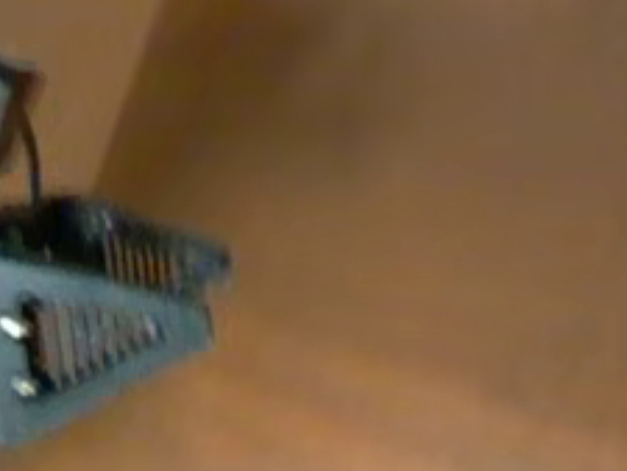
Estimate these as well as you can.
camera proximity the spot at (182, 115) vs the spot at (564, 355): The spot at (564, 355)
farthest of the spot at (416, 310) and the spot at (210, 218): The spot at (210, 218)
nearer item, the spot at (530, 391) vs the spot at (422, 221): The spot at (530, 391)
